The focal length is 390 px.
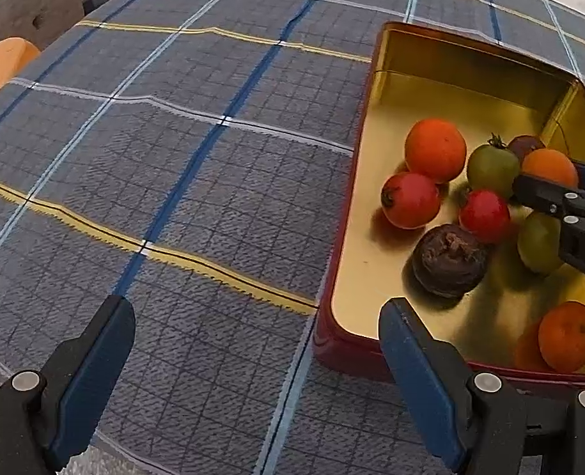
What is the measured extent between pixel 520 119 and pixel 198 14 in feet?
1.067

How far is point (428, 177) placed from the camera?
0.729ft

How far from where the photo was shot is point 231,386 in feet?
0.574

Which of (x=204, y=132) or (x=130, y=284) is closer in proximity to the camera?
(x=130, y=284)

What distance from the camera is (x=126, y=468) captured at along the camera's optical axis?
0.650 m

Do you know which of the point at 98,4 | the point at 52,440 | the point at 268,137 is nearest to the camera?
the point at 52,440

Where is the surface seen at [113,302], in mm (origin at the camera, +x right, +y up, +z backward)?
(-48, -18, -97)

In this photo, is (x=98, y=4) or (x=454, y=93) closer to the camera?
(x=454, y=93)

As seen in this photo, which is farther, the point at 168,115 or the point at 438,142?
the point at 168,115

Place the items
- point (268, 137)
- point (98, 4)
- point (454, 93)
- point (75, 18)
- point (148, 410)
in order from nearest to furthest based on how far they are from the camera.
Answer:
point (148, 410) → point (268, 137) → point (454, 93) → point (75, 18) → point (98, 4)

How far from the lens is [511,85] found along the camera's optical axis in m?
0.268

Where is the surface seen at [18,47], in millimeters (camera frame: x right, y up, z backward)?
(-580, 394, -611)

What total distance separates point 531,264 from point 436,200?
0.228 ft

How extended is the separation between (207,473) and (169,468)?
1.8cm

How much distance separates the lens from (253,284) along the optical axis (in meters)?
0.202

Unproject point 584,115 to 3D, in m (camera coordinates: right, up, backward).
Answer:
(0.227, 0.084, -0.229)

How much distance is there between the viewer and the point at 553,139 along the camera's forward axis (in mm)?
270

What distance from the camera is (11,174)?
0.236m

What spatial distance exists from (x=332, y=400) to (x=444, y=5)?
0.429 m

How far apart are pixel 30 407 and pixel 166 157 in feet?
0.684

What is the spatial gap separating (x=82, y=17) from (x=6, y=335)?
164.2 centimetres

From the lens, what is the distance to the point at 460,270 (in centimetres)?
18.2

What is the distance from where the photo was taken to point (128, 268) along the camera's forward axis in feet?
0.670
